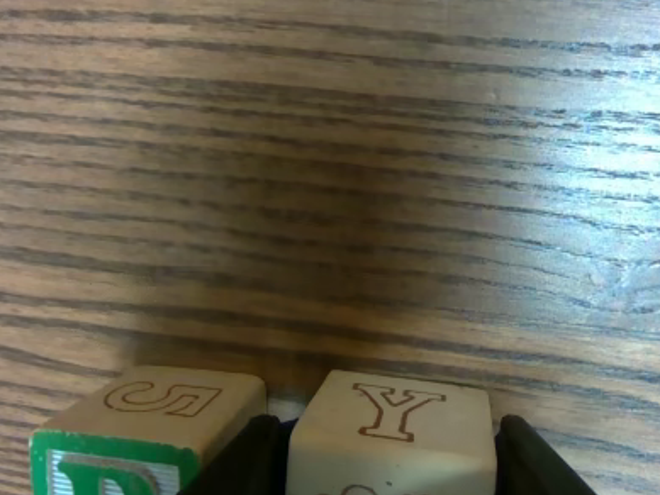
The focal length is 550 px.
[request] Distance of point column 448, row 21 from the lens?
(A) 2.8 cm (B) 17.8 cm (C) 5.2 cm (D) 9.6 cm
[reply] D
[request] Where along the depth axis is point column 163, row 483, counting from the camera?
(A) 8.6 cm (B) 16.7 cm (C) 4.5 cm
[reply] A
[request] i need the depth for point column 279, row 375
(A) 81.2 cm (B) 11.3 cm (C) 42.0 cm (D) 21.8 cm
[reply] B
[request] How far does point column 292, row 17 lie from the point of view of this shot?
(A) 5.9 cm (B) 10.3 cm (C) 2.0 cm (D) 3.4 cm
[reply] B
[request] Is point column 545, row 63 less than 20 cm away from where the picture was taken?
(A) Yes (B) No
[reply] A
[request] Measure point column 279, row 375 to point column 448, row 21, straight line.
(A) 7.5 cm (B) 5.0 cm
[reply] A
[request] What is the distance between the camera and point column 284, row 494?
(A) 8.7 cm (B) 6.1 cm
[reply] A
